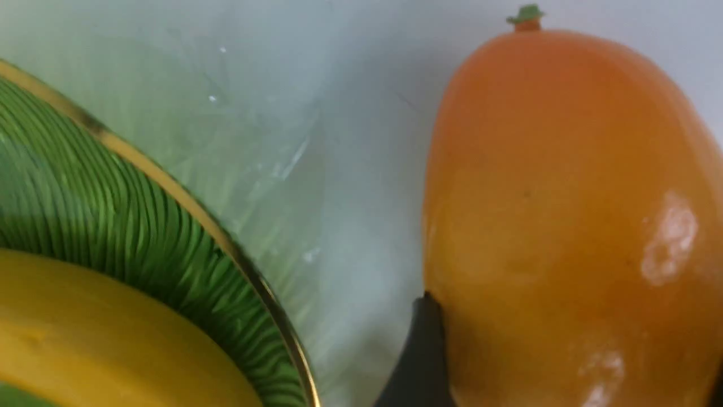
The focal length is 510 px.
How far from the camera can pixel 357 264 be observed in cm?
16.0

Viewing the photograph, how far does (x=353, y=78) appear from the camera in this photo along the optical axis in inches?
5.69

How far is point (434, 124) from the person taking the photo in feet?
0.467

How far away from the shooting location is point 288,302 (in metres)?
0.167

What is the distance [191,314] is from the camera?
0.161 meters

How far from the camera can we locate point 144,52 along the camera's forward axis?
152mm

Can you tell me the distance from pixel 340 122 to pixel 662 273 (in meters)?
0.091

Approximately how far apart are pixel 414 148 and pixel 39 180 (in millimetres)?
113

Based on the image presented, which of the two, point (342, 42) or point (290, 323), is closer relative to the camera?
point (342, 42)

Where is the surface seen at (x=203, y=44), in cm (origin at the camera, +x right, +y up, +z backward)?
(-4.9, 4.9, -14.9)

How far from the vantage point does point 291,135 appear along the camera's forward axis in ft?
0.499

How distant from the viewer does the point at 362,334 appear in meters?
0.167

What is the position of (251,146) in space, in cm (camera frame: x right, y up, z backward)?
(-3.6, 2.0, -15.5)

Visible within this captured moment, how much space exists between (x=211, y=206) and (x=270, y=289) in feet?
0.106

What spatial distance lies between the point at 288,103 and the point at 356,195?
0.033 meters

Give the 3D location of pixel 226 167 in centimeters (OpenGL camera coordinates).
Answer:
(-4.5, 1.4, -15.8)

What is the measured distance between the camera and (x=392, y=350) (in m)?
0.166

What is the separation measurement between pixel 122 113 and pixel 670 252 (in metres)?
0.150

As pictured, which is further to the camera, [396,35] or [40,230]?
[40,230]

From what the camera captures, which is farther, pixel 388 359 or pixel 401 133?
pixel 388 359

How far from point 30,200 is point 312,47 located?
0.100 meters
